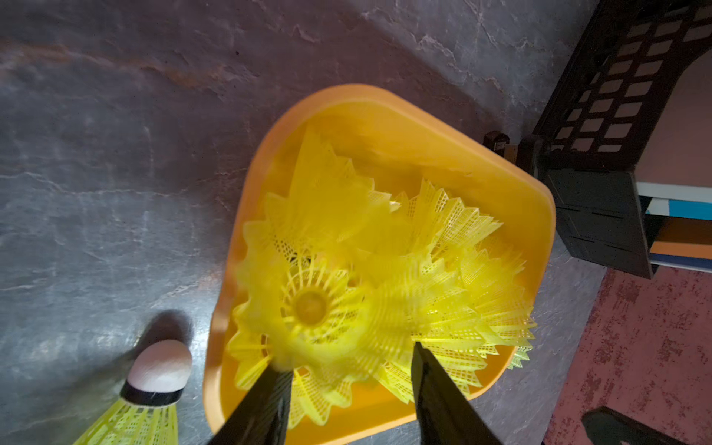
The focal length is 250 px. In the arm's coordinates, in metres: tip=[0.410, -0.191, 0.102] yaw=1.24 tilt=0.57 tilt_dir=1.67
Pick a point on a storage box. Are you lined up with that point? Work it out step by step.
Storage box: pixel (385, 96)
Where the gripper would land: (286, 272)
Gap right in the image ≈ 0.027 m
Gap up in the image ≈ 0.093 m
Image right, in the arm's axes = (cos(yaw), sin(yaw)) = (cos(1.24), sin(1.24)) = (0.325, 0.946)
Image up, in the arm's axes = (-sin(yaw), cos(yaw)) = (-0.946, 0.325)
Move = gap right · image right + gap up · image up = 0.027 · (0.325, 0.946) + 0.093 · (-0.946, 0.325) = (-0.079, 0.056) m
Target = tip + move = (0.410, -0.191) + (-0.079, 0.056) = (0.331, -0.135) m
Length of the move = √((-0.079)² + 0.056²) = 0.097 m
Lined up (within 0.02 m)? 0.097 ≥ 0.02, so no
